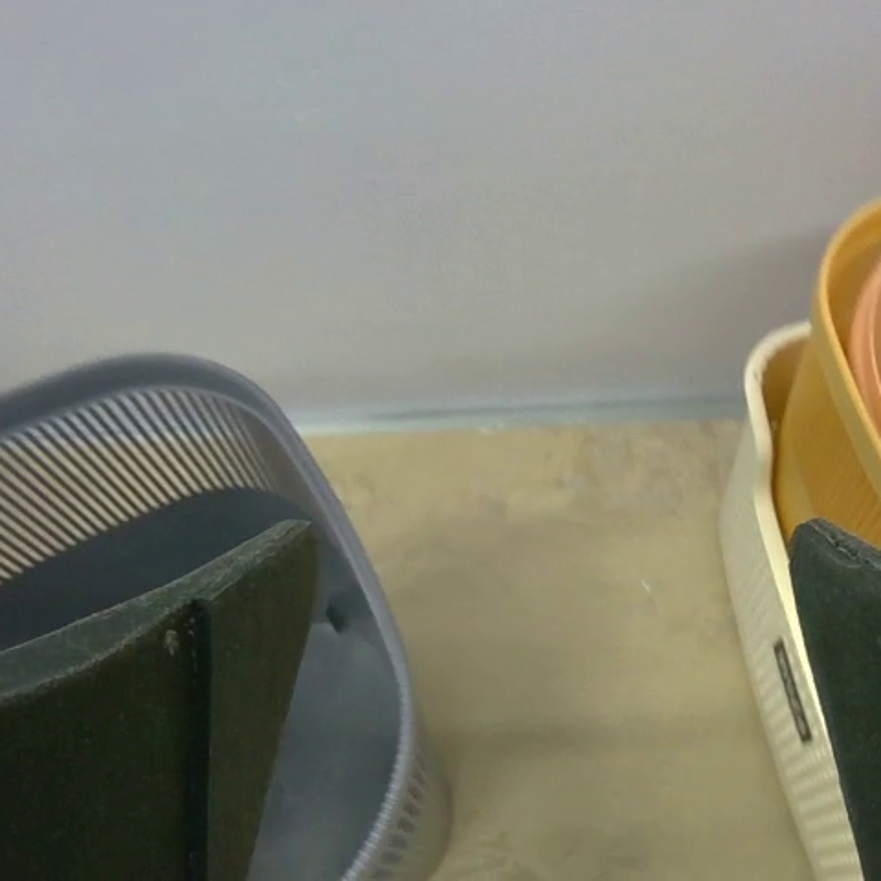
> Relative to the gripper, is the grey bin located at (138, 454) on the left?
yes
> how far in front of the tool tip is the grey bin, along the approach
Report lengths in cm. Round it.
approximately 15 cm
